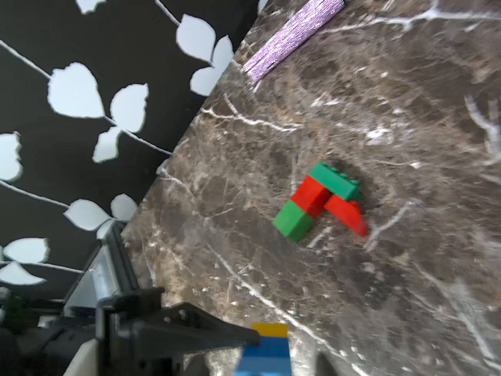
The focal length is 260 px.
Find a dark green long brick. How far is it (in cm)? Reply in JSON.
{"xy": [334, 181], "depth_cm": 31.7}
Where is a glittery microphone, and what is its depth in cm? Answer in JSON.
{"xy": [316, 7], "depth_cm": 41.0}
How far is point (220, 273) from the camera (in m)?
0.426
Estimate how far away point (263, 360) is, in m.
0.153
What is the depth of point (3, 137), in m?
0.485
